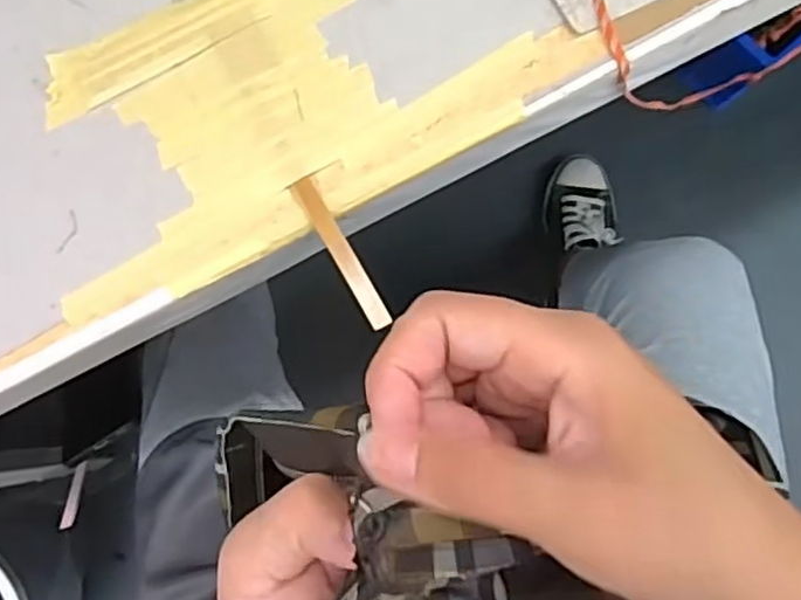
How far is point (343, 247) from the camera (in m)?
0.354
